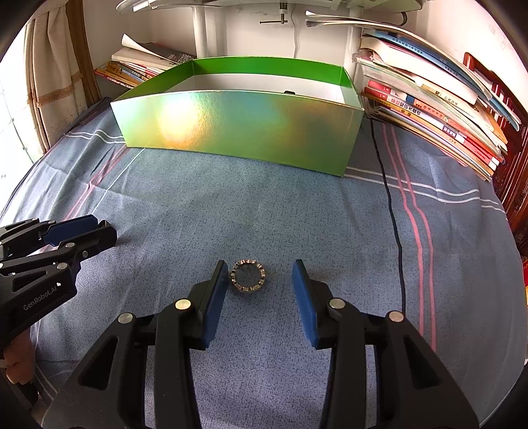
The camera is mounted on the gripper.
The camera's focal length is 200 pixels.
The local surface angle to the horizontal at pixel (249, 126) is 89 degrees.
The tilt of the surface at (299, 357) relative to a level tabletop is 0 degrees.
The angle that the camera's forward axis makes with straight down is 37 degrees.
